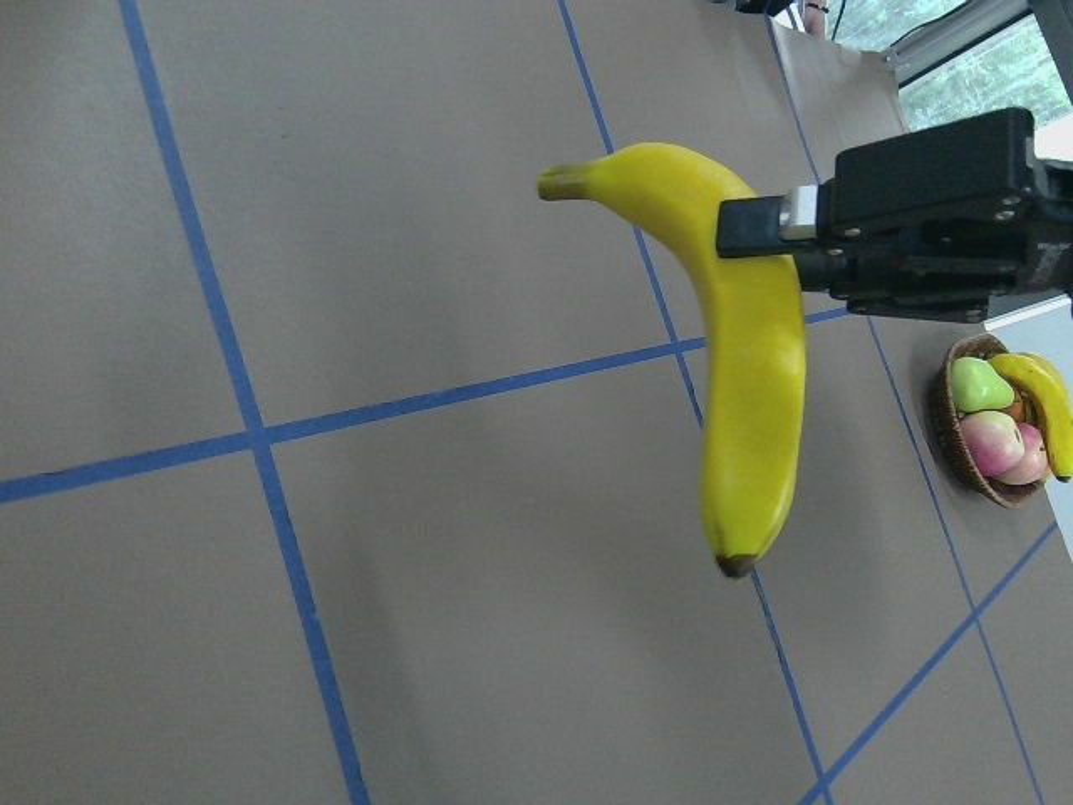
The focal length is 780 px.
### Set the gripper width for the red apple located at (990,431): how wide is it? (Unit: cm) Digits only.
6.1

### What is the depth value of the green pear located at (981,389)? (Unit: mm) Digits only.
975

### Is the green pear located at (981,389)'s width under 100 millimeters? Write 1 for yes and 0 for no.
1

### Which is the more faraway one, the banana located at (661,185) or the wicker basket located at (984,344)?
wicker basket

